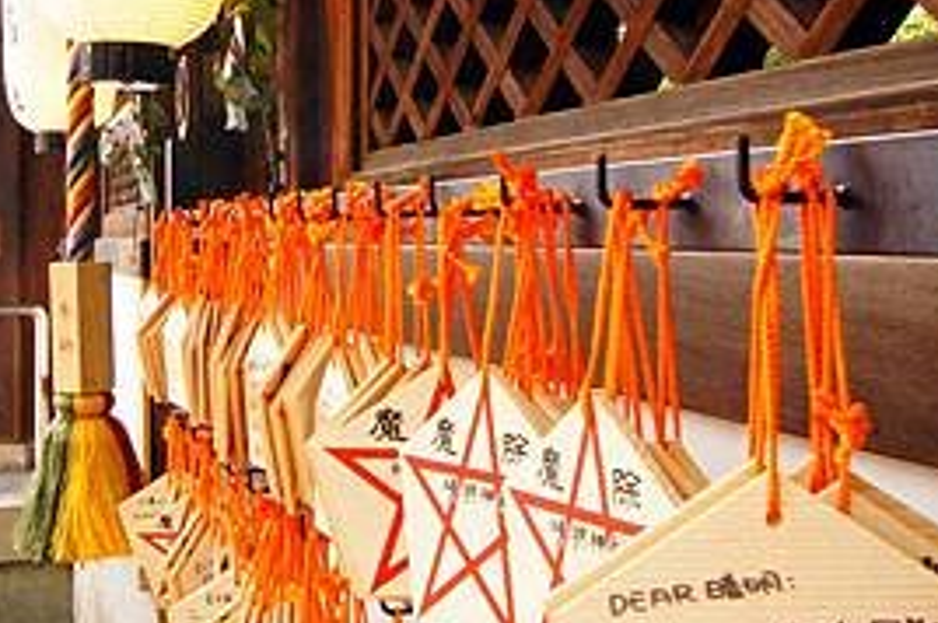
Question: Could you estimate how far the point at (610, 610) is from the camera in cm?
Answer: 106.1

Question: Say how much deeper the point at (57, 530) sits than the point at (831, 512). Use cm.
Answer: 164.7

Question: Tell me the distance from the viewpoint to the green tassel seen at (47, 491). Use cm.
Answer: 272.7

Question: The green tassel seen at (47, 491) and the point at (831, 512): distance in cm?
Answer: 183.1

Question: What depth does the camera see the point at (911, 208) at in cm?
Answer: 113.6

Question: Measure the straight-line distance from the point at (610, 610) to the point at (911, 208). Use cm.
Answer: 27.9

